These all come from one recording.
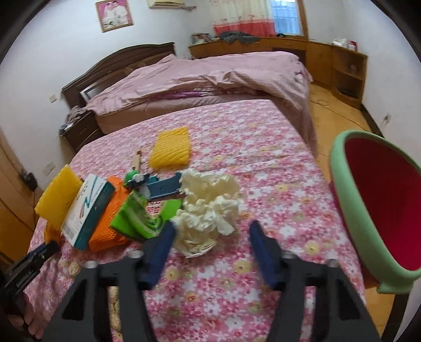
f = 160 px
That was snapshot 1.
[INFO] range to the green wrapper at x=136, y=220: 0.140 metres
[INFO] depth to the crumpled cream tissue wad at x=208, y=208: 0.127 metres
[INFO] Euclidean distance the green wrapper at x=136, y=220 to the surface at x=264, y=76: 0.663 metres
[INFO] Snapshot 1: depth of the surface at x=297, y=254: 0.109 metres
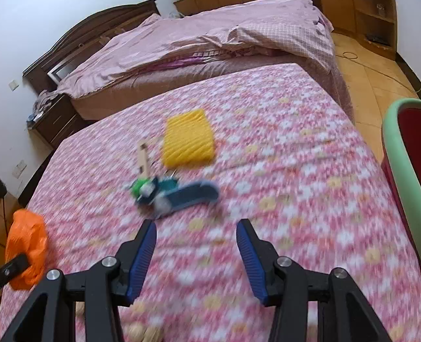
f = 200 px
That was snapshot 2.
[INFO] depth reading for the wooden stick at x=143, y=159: 0.228 metres
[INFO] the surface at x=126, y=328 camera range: 0.113 metres
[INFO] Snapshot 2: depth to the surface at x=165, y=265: 0.146 metres
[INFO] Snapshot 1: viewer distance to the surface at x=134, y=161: 0.227 metres
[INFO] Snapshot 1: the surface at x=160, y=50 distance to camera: 1.941 metres
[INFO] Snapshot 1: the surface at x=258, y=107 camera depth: 0.288 metres
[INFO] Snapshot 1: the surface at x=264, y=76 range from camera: 0.519 metres
